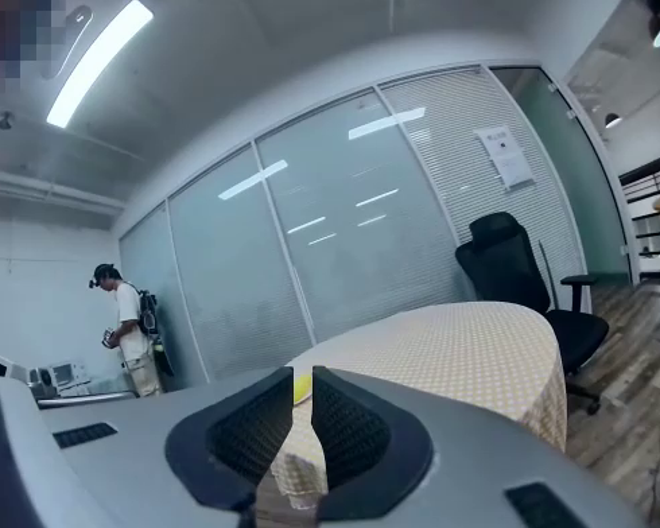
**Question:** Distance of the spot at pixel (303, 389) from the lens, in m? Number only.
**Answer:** 0.55

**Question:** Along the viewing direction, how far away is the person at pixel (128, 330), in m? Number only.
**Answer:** 1.14

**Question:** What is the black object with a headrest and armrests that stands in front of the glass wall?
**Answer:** An office chair

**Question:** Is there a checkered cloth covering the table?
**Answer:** Yes, there is.

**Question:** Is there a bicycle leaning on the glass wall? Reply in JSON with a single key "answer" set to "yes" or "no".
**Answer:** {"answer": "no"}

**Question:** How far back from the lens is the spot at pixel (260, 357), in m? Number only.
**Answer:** 1.39

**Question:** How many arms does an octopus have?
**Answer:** An octopus has eight arms.

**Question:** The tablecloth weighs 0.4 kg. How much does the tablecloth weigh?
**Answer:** 0.4 kg

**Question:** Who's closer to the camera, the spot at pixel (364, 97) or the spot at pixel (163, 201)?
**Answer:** spot at pixel (364, 97)

